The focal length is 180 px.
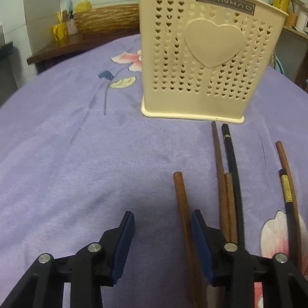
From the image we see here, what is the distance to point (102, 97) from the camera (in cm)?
23.1

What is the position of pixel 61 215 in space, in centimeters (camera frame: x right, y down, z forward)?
(-7.8, 4.9, 12.3)

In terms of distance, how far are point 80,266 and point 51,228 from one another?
0.259ft

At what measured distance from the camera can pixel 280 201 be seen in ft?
0.432

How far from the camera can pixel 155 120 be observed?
0.649 feet

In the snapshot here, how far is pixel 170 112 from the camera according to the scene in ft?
0.660

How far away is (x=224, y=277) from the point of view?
0.176ft

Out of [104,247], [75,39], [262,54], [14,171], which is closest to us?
[104,247]

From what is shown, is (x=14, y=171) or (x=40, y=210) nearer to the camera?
(x=40, y=210)

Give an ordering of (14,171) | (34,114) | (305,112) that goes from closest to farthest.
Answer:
(14,171)
(34,114)
(305,112)

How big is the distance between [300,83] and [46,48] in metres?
1.442

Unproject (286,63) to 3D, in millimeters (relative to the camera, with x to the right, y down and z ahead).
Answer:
(876, -655, 805)

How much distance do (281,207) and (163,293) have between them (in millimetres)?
131

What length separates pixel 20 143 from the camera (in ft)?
0.582

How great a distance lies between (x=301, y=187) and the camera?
14.1 centimetres

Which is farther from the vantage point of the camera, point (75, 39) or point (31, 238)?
point (75, 39)

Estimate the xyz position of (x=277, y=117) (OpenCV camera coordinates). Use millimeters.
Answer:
(193, -63, 221)

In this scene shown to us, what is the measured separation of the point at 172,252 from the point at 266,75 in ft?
1.424

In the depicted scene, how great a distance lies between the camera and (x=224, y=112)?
0.644 ft

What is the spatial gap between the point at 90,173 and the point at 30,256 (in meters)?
0.093

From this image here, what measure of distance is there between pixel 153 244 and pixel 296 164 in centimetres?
19.1

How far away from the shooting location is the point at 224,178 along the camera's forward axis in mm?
145

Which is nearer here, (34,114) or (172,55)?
(172,55)
